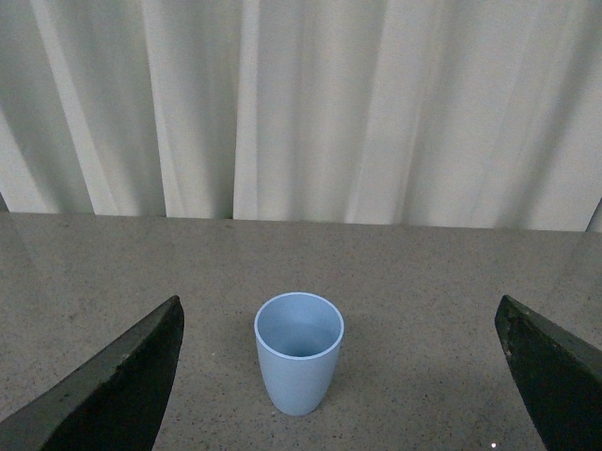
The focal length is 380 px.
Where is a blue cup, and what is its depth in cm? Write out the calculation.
Location: (299, 326)
Opposite edges: (299, 292), (299, 414)
Apparent size = 414 − 292 = 122 px
Physical size ≈ 11.3 cm
Distance = focal length × physical size ÷ apparent size = 380 × 11.3 ÷ 122 = 35.2 cm
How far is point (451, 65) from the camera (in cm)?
53.0
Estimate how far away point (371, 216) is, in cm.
66.9
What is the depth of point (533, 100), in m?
0.555
